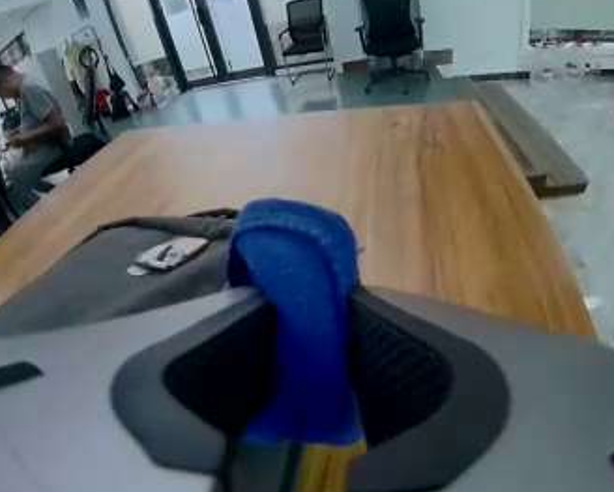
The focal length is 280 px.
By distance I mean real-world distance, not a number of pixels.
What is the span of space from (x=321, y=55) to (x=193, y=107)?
184.3cm

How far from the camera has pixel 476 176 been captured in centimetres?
34.3

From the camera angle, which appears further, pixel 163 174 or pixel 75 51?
pixel 75 51

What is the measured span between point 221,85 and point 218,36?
0.744 meters

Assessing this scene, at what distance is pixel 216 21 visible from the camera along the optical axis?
2.971 metres

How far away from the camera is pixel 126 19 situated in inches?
120.69

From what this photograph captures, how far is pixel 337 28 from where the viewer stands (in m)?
2.569

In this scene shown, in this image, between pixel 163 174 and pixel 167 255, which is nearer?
pixel 167 255

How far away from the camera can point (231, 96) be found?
3.199m

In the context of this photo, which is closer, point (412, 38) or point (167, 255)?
point (167, 255)

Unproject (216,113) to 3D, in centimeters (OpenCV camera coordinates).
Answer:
(-107.0, -147.2, 290.3)

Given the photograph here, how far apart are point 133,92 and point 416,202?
522.3 cm

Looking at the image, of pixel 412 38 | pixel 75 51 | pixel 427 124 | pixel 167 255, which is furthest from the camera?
pixel 75 51

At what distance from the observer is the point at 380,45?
83.29 inches

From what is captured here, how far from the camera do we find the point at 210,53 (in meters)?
3.329

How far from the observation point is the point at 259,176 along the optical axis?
0.454 meters

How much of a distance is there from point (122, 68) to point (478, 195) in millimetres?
5351

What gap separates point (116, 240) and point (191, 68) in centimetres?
453.1

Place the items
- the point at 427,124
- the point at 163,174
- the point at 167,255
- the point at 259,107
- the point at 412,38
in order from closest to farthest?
the point at 167,255 < the point at 427,124 < the point at 163,174 < the point at 412,38 < the point at 259,107

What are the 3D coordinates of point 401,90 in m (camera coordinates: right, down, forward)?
(0.920, -1.421, 2.307)

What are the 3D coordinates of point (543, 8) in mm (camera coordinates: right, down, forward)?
(2745, -2382, 1816)

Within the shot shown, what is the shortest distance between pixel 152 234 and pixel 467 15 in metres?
3.561

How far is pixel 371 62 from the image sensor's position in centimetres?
257.6
